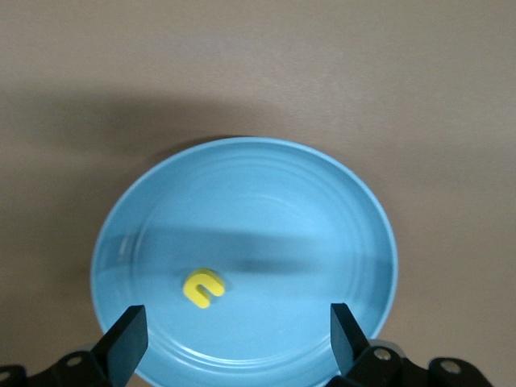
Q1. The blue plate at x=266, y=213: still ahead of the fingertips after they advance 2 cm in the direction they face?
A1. Yes

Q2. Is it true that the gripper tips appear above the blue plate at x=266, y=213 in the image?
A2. No

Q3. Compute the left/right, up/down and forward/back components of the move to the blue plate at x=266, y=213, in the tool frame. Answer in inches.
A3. 0.6 in to the right; 1.7 in up; 1.9 in forward

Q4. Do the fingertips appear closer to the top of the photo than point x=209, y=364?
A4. Yes

